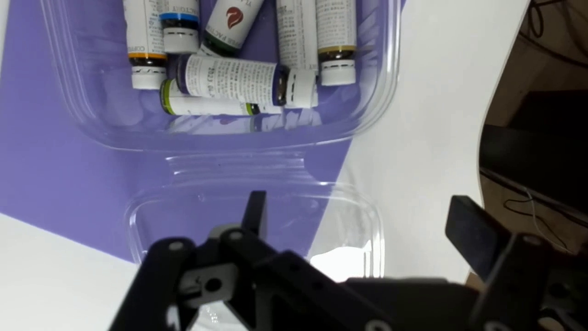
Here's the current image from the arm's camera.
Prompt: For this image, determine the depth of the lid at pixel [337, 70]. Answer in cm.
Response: 20.8 cm or so.

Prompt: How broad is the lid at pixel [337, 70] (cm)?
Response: I'd estimate 1.5 cm.

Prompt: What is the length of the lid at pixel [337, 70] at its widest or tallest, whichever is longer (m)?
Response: Roughly 0.022 m at its longest.

